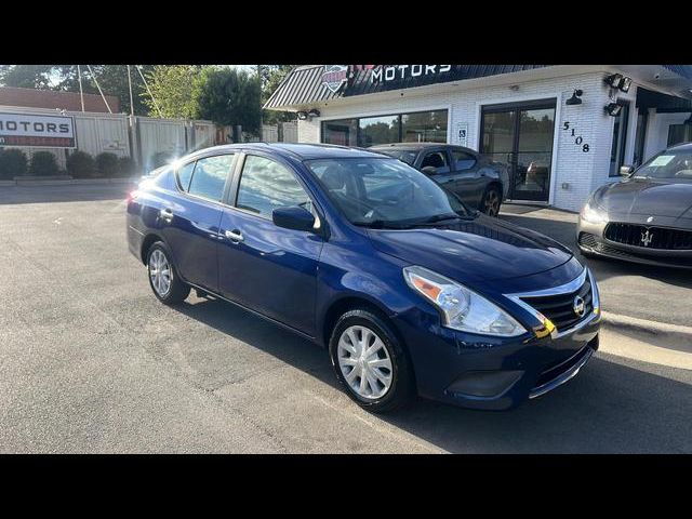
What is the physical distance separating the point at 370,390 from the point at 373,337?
1.18ft

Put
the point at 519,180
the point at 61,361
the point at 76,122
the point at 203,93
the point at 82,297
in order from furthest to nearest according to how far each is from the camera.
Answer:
the point at 203,93 → the point at 76,122 → the point at 519,180 → the point at 82,297 → the point at 61,361

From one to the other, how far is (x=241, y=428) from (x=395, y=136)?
1330 centimetres

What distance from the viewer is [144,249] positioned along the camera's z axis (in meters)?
5.36

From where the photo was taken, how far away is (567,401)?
3.38m

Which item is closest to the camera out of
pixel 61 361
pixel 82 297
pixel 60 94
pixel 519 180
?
pixel 61 361

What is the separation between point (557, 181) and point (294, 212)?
988cm

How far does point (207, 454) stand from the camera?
2789mm

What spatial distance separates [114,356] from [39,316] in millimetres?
1446

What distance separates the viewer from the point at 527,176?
40.8 feet

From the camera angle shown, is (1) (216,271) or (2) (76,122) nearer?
(1) (216,271)

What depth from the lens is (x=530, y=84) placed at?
11.8 m

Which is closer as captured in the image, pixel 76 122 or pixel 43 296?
pixel 43 296

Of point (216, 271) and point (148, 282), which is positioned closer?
point (216, 271)

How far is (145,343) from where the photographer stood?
432 centimetres

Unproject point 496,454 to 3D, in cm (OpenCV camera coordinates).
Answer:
(84, 109, 283)

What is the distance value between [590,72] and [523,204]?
3.20 metres

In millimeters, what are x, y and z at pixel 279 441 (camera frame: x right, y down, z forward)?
(-384, 1052, 2918)

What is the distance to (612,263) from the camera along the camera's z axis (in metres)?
6.40

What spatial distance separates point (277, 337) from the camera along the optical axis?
14.5 ft

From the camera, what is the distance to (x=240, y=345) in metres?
4.27

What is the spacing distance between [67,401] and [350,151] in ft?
9.40

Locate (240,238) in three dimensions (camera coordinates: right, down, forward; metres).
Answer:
(-0.84, -0.17, 4.02)
